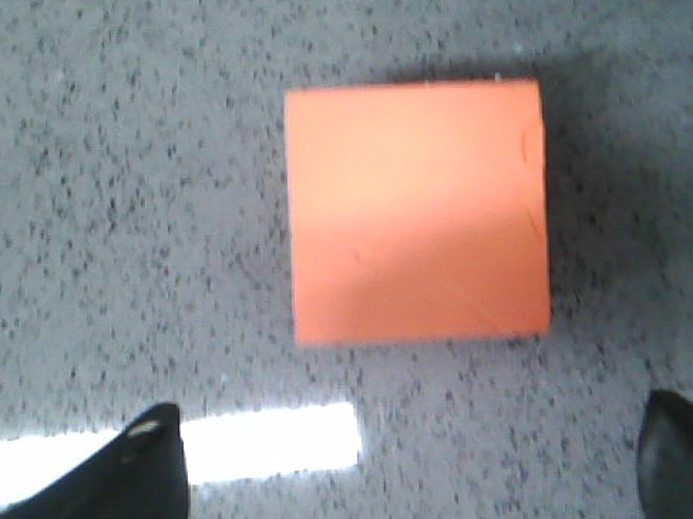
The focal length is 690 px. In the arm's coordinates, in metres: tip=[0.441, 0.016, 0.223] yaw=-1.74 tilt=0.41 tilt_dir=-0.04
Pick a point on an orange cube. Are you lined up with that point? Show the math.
Orange cube: at (420, 243)
Spot straight below the gripper: (440, 376)
Gap right in the image ≈ -0.001 m
Gap up in the image ≈ 0.038 m
Image right, in the arm's axes = (cos(yaw), sin(yaw)) = (cos(-1.74), sin(-1.74)) = (-0.168, -0.986)
Image up, in the arm's axes = (-sin(yaw), cos(yaw)) = (0.986, -0.168)
Move = gap right × image right + gap up × image up = -0.001 × (-0.168, -0.986) + 0.038 × (0.986, -0.168) = (0.038, -0.005) m
Goal = tip + move = (0.441, 0.016) + (0.038, -0.005) = (0.479, 0.011) m
Length of the move = √(0.038² + (-0.005)²) = 0.038 m
Lined up (within 0.02 m)? 0.038 ≥ 0.02, so no
